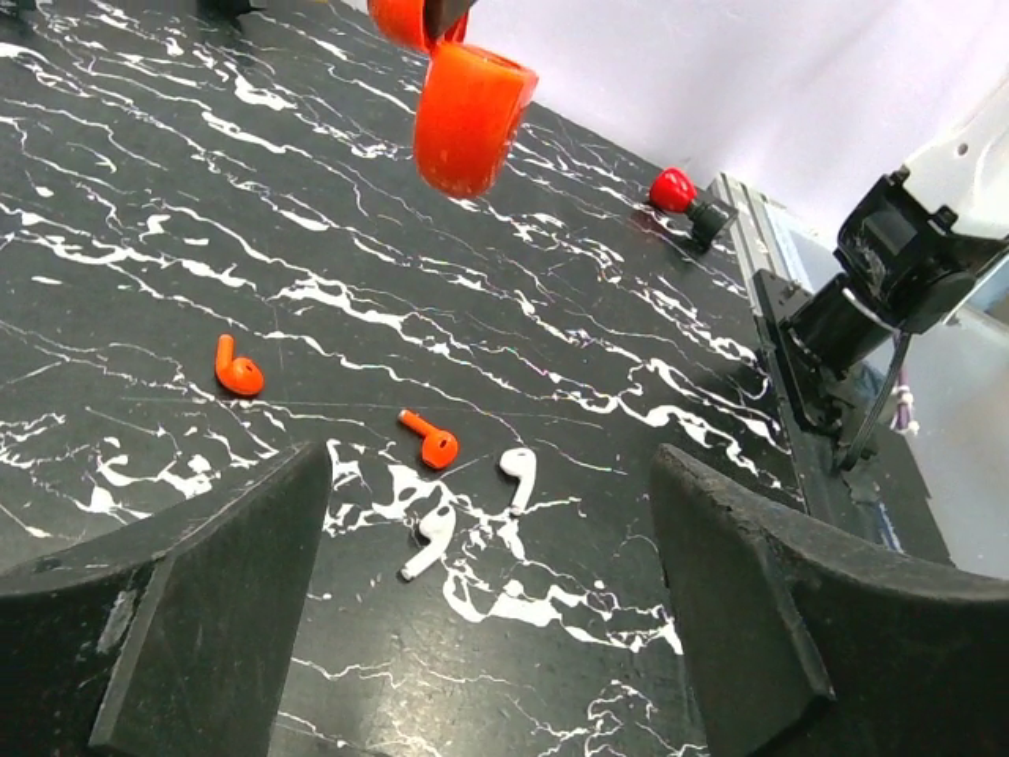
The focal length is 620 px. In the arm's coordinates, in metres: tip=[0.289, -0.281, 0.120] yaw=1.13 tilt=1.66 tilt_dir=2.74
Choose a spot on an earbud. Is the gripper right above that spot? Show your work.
Earbud: at (435, 527)
Spot straight below the gripper: (363, 632)
Offset right in the picture ≈ 0.020 m
Offset up in the picture ≈ 0.044 m
Picture right, in the arm's axes = (cos(yaw), sin(yaw)) = (cos(1.13), sin(1.13)) = (0.427, 0.904)
Picture up, in the arm's axes = (-sin(yaw), cos(yaw)) = (-0.904, 0.427)
Move = offset right × picture right + offset up × picture up = 0.020 × (0.427, 0.904) + 0.044 × (-0.904, 0.427) = (-0.031, 0.037) m
New position = tip + move = (0.289, -0.281) + (-0.031, 0.037) = (0.258, -0.244) m
Distance to move = √((-0.031)² + 0.037²) = 0.048 m
Lined up (within 0.02 m)? 0.048 ≥ 0.02, so no
